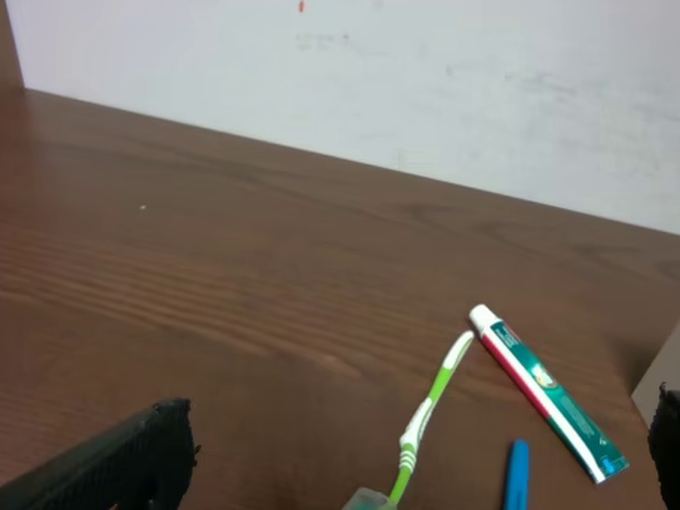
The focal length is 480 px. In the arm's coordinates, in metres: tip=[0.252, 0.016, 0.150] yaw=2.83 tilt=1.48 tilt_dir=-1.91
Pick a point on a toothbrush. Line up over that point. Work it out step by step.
Toothbrush: pixel (412, 439)
Going straight down, the gripper lands: below the picture
Offset right in the picture ~ 0.035 m
Offset up in the picture ~ 0.115 m
Picture right, in the arm's axes = (cos(yaw), sin(yaw)) = (cos(2.83), sin(2.83)) = (-0.952, 0.307)
Picture up, in the arm's axes = (-sin(yaw), cos(yaw)) = (-0.307, -0.952)
Move = offset right * picture right + offset up * picture up = 0.035 * (-0.952, 0.307) + 0.115 * (-0.307, -0.952) = (-0.069, -0.099) m
Target = tip + move = (0.252, 0.016) + (-0.069, -0.099) = (0.183, -0.083) m
Distance to move = sqrt((-0.069)**2 + (-0.099)**2) = 0.121 m
Already lined up (within 0.02 m)? 0.121 >= 0.02, so no
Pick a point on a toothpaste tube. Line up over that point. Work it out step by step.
Toothpaste tube: pixel (590, 443)
Going straight down, the gripper lands: below the picture
Offset right in the picture ~ 0.146 m
Offset up in the picture ~ 0.125 m
Picture right, in the arm's axes = (cos(yaw), sin(yaw)) = (cos(2.83), sin(2.83)) = (-0.952, 0.307)
Picture up, in the arm's axes = (-sin(yaw), cos(yaw)) = (-0.307, -0.952)
Move = offset right * picture right + offset up * picture up = 0.146 * (-0.952, 0.307) + 0.125 * (-0.307, -0.952) = (-0.177, -0.074) m
Target = tip + move = (0.252, 0.016) + (-0.177, -0.074) = (0.075, -0.058) m
Distance to move = sqrt((-0.177)**2 + (-0.074)**2) = 0.192 m
Already lined up (within 0.02 m)? 0.192 >= 0.02, so no
